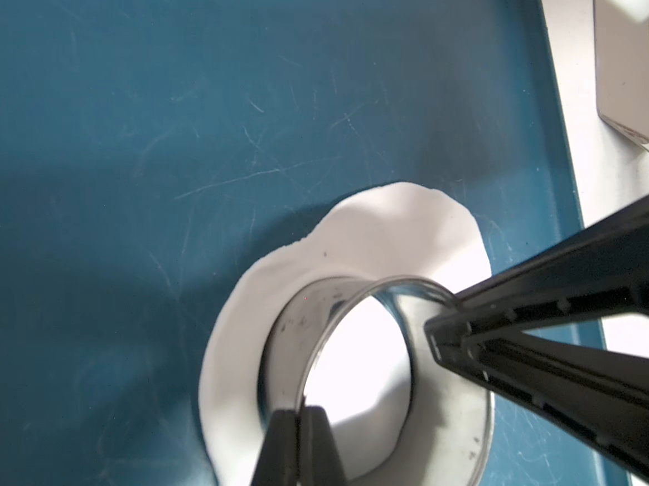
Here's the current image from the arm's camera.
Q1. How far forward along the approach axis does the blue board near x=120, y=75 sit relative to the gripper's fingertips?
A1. Around 0.052 m

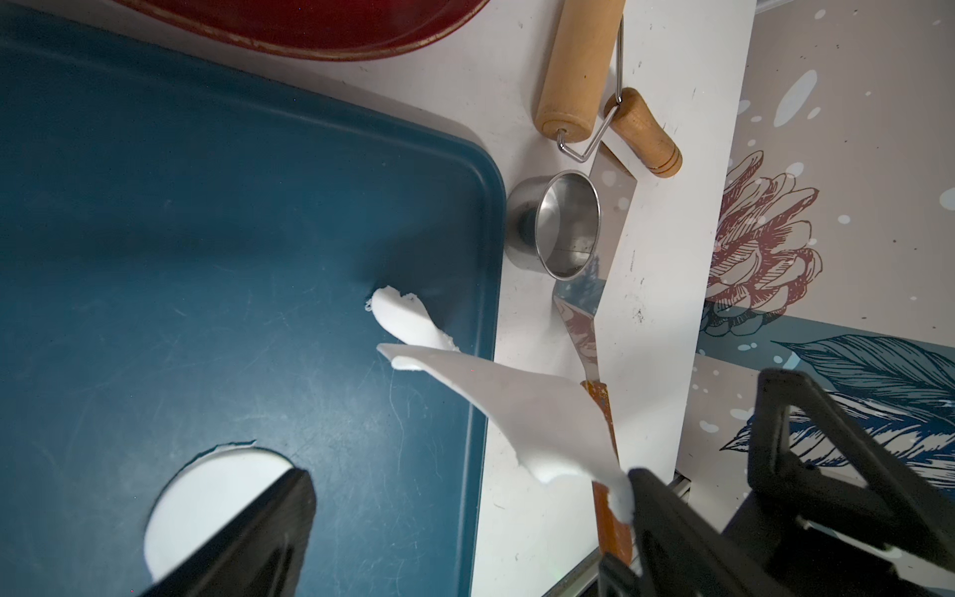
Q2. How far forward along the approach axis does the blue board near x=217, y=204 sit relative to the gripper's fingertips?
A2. Around 0.077 m

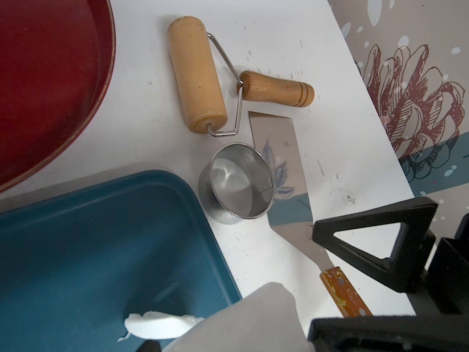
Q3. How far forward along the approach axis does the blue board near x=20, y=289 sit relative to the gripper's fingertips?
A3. Around 0.055 m

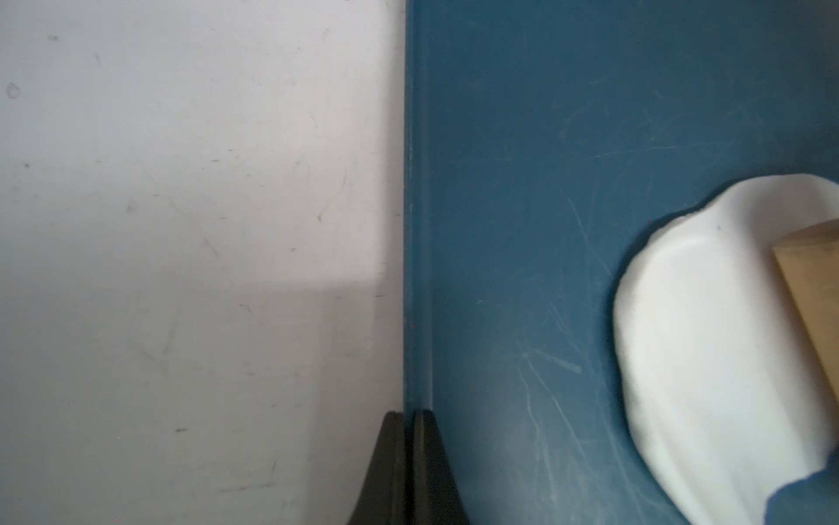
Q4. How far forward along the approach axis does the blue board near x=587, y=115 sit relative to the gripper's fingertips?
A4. Around 0.061 m

